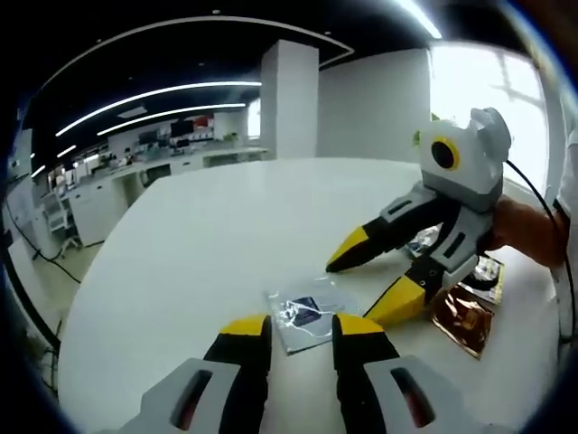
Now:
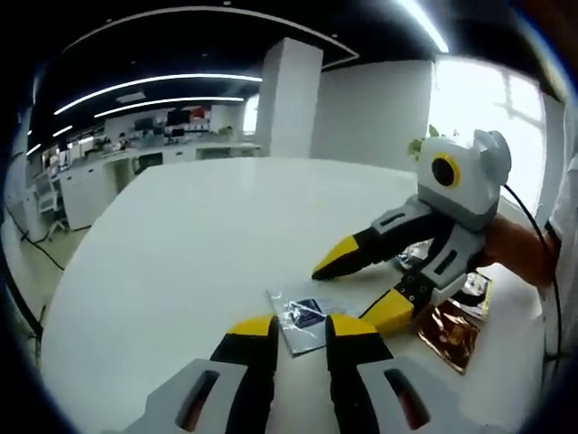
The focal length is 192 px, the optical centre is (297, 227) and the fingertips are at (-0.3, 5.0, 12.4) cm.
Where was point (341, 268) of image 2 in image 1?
[353, 260]
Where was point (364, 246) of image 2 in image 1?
[373, 236]
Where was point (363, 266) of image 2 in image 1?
[375, 255]
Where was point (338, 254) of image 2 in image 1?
[349, 245]
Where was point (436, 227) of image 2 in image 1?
[443, 211]
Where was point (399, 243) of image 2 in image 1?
[408, 231]
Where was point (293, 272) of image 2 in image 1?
[300, 269]
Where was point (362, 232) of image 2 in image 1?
[371, 223]
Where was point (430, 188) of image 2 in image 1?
[432, 172]
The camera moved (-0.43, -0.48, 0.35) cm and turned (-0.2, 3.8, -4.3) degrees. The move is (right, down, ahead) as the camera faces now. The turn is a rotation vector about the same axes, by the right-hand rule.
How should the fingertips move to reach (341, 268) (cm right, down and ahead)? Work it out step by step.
Match in image 1: (353, 260)
Lens distortion: small
Without the rotation = (353, 260) rotated by (0.2, -3.8, 4.3) degrees = (337, 262)
Disparity in y = 262 - 268 = -6 px, too small to triangulate
Depth by eye: about 16.0 cm
Right of the camera: about 3.8 cm
Down from the camera: about 3.6 cm
Offset = (right, down, depth) - fingertips = (3.8, 3.6, 16.0) - (-0.3, 5.0, 12.4) = (4.1, -1.4, 3.6) cm
Between the fingers? no
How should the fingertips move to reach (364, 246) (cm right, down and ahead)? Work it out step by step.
Match in image 1: (373, 236)
Lens distortion: small
Without the rotation = (373, 236) rotated by (0.2, -3.8, 4.3) degrees = (358, 240)
Disparity in x = 358 - 364 = -6 px, too small to triangulate
Depth by eye: about 15.2 cm
Right of the camera: about 5.5 cm
Down from the camera: about 1.5 cm
Offset = (right, down, depth) - fingertips = (5.5, 1.5, 15.2) - (-0.3, 5.0, 12.4) = (5.8, -3.5, 2.8) cm
Between the fingers? no
